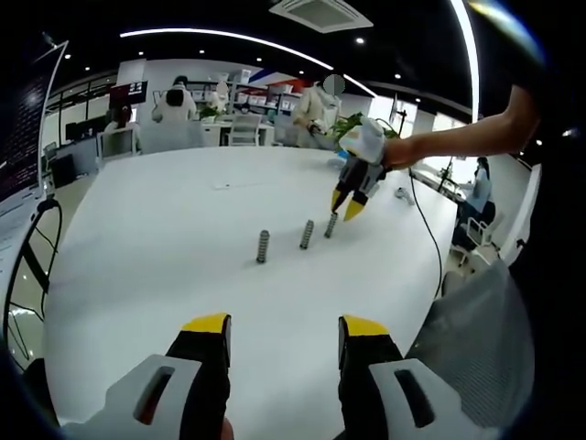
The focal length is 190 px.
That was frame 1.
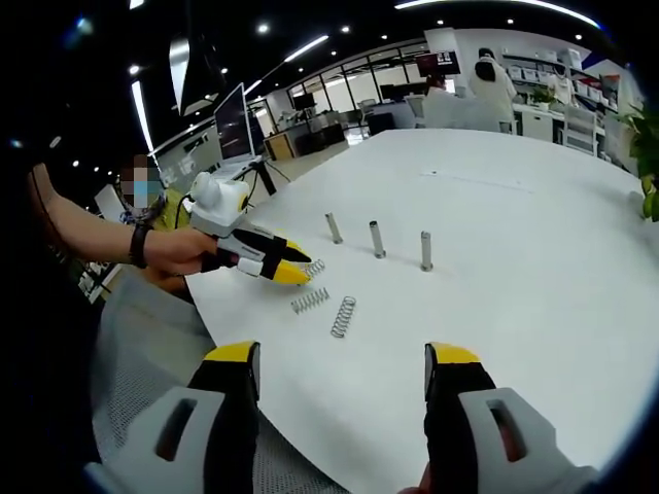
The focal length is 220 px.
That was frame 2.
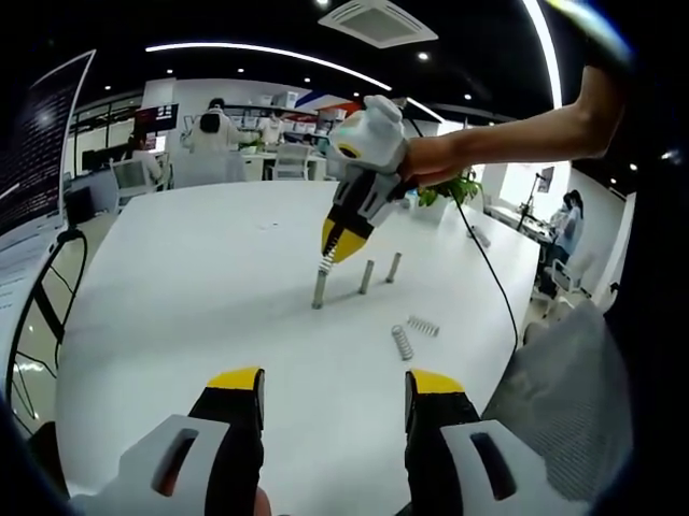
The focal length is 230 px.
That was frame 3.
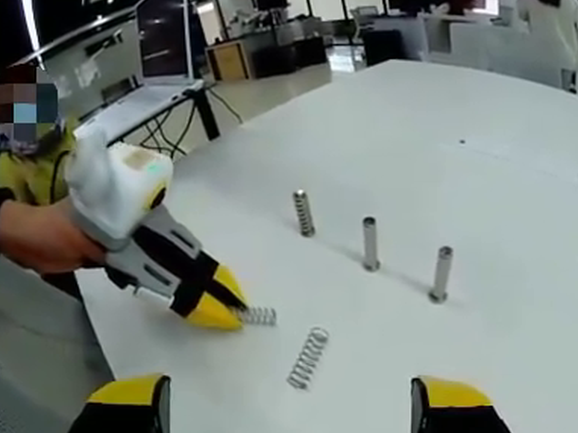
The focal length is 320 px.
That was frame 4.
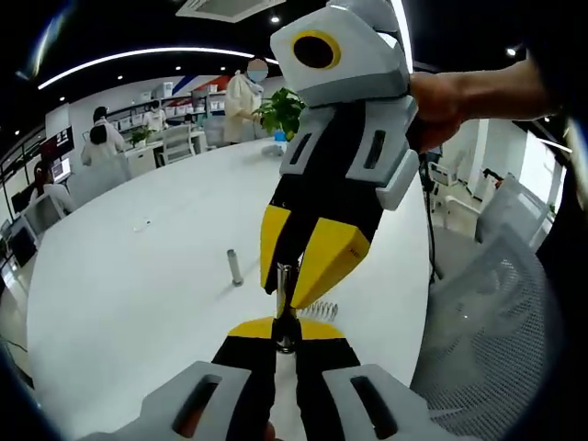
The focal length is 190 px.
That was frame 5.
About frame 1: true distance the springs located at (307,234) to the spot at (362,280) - 13 cm
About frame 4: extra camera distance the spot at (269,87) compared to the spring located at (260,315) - 393 cm
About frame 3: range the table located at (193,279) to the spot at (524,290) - 81 cm
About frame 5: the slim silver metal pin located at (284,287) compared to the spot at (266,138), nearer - the slim silver metal pin located at (284,287)
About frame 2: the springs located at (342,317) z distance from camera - 26 cm
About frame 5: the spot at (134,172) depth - 199 cm
